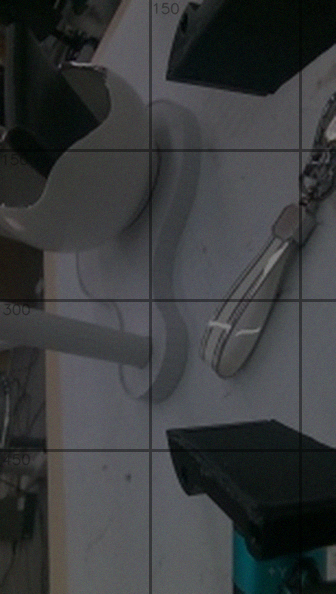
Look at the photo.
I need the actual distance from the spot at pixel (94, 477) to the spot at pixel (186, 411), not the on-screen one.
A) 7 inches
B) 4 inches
B) 4 inches
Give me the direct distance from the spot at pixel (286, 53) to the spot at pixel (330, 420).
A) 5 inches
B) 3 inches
A) 5 inches
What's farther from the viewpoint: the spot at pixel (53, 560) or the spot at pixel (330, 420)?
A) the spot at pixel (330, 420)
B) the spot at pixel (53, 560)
B) the spot at pixel (53, 560)
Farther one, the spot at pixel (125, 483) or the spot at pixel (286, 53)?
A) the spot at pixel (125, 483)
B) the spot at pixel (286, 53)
A) the spot at pixel (125, 483)
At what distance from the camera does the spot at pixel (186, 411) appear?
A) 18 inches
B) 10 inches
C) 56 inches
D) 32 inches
B) 10 inches
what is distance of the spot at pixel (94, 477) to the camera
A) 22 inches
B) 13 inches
B) 13 inches
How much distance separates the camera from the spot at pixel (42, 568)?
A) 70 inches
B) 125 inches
A) 70 inches
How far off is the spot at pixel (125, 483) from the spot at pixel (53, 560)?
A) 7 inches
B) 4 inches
B) 4 inches
